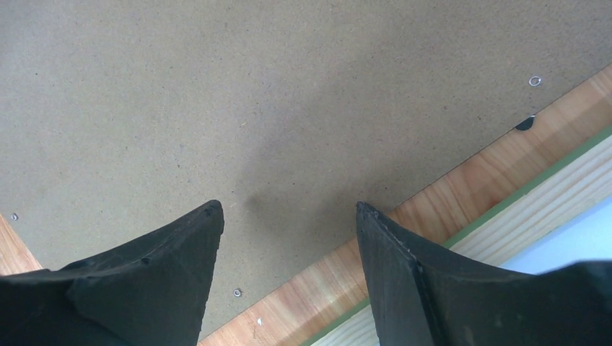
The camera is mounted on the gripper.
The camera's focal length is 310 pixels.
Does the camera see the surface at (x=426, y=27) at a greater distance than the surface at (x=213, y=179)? no
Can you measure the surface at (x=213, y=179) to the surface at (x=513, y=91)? 14.2 centimetres
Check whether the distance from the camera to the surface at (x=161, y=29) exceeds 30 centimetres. no
